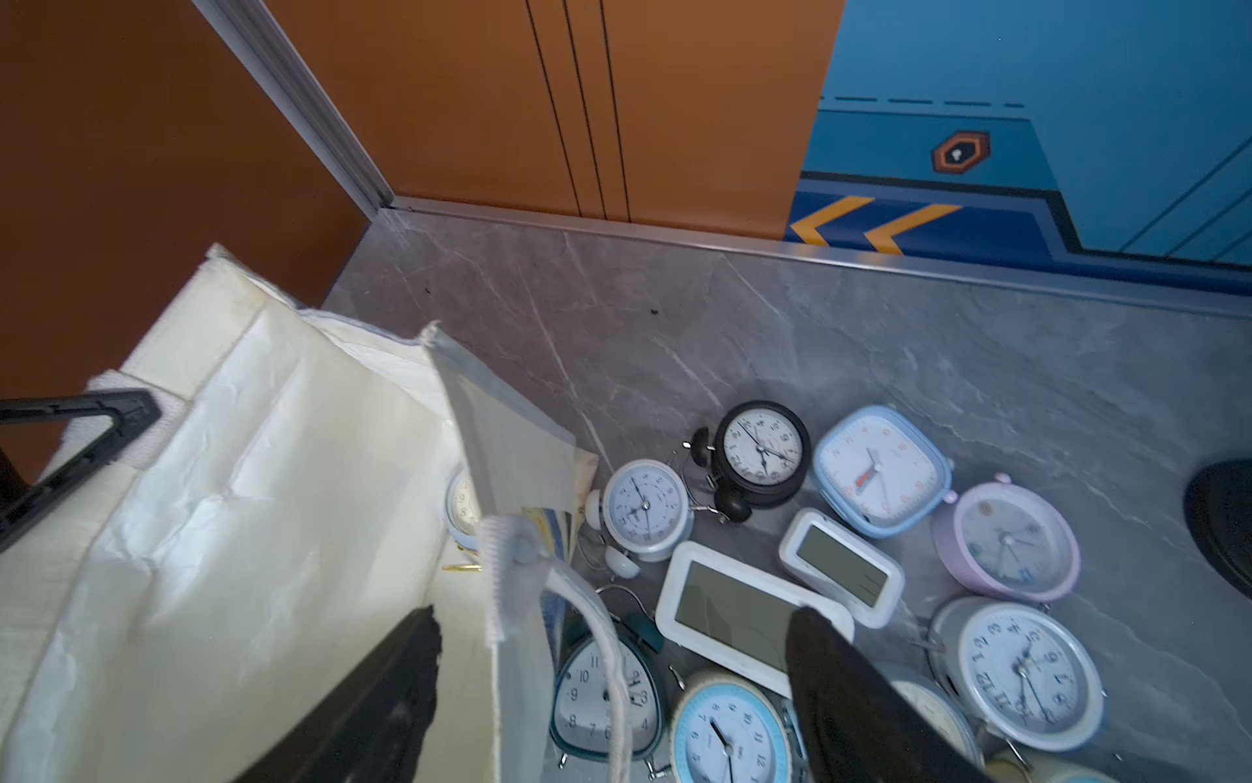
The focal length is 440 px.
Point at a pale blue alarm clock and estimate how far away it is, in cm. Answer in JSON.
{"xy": [880, 468], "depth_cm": 37.8}
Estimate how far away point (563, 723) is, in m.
0.325
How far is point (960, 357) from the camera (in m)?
0.445
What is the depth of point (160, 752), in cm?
24.2
